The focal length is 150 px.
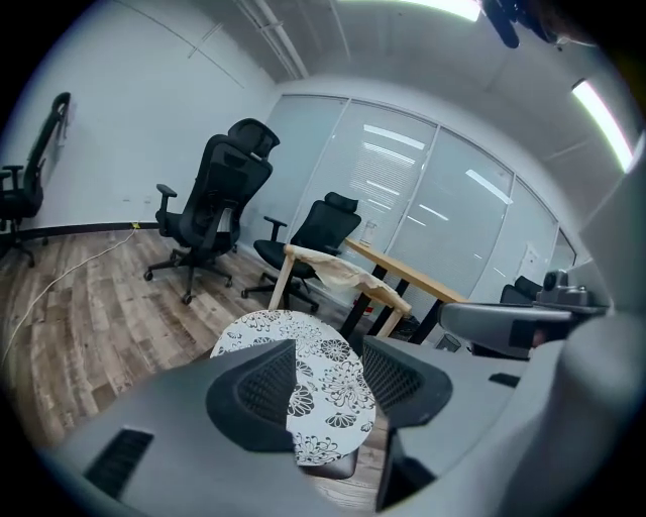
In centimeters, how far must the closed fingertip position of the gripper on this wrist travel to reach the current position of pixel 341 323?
132.9

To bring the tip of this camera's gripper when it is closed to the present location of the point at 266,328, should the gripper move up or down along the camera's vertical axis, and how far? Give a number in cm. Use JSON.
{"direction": "down", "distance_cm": 13.4}

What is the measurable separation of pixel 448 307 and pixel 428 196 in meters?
1.63

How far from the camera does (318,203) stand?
1.47m

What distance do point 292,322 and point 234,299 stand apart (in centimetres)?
80.4

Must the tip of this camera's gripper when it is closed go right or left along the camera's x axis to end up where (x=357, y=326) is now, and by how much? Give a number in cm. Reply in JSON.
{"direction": "right", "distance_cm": 29.3}

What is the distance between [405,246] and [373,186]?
2.255ft

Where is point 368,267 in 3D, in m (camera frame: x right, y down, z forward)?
(0.424, 0.062, 1.435)

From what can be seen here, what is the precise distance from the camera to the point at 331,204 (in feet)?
4.71

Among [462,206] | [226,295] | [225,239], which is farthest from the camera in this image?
[462,206]

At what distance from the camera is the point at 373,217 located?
4.789 feet

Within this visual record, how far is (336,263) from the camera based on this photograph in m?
0.44

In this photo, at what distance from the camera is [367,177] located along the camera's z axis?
1418 mm

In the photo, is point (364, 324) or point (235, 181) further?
point (364, 324)

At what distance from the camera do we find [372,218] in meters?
1.46

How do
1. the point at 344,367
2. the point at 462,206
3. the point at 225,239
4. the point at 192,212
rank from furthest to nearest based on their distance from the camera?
the point at 462,206, the point at 225,239, the point at 192,212, the point at 344,367

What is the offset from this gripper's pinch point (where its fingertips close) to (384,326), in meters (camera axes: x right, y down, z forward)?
(0.160, 0.135, 0.289)

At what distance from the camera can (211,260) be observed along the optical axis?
1.23 metres

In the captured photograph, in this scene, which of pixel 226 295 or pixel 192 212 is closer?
pixel 192 212

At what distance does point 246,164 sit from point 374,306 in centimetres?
153.7

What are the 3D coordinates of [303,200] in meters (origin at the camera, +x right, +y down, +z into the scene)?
(-0.245, -0.684, 1.647)

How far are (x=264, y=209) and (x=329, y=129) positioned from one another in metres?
1.25

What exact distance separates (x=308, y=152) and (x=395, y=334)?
7.090 feet

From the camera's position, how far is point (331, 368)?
364mm

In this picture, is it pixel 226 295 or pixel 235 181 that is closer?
pixel 235 181

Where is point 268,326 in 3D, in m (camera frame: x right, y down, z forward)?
(-0.157, 0.185, 0.393)

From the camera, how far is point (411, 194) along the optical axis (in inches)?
52.08
